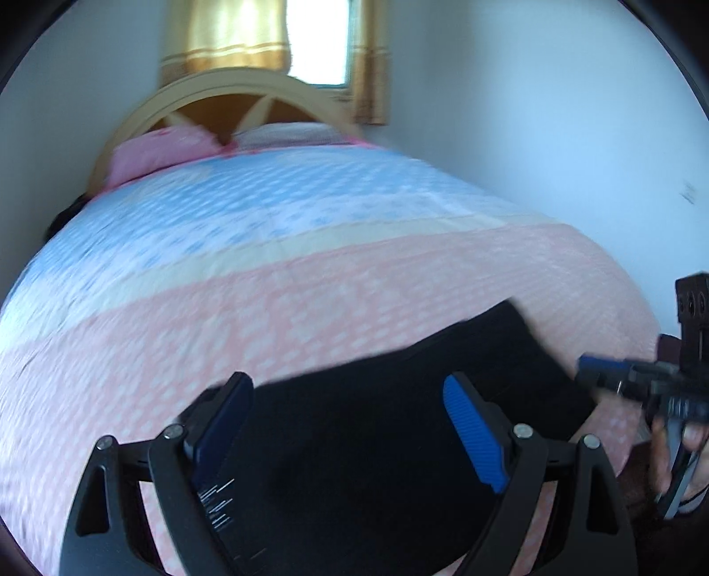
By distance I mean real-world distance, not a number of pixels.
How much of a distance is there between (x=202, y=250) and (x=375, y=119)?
1.792m

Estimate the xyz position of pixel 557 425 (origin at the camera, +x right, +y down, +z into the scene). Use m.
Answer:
(0.173, 0.101, 0.155)

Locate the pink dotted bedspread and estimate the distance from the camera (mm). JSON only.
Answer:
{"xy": [221, 319], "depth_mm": 278}

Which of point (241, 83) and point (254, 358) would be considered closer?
point (254, 358)

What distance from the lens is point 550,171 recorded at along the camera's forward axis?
3.598 feet

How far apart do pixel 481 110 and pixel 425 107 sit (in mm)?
560

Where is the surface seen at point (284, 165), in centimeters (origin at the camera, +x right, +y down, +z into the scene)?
(-21.8, -47.9, 84.8)

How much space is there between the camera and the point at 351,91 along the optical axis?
58.42 inches

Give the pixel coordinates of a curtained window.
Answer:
(309, 40)

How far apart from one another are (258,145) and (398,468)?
4.921 ft

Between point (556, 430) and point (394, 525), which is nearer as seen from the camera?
point (394, 525)

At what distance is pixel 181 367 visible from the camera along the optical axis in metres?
0.225

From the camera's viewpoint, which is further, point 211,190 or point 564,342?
point 211,190

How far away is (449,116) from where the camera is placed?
1.637 m

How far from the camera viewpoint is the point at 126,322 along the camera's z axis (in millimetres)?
258

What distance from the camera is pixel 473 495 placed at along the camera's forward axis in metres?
0.125

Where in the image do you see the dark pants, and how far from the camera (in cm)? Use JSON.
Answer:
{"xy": [377, 443], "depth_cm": 15.9}

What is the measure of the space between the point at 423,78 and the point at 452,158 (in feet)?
2.454

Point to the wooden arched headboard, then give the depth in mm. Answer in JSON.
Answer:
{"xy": [231, 97], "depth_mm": 1188}

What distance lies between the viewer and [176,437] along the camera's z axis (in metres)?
0.061

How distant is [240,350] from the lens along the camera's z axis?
24.9 centimetres
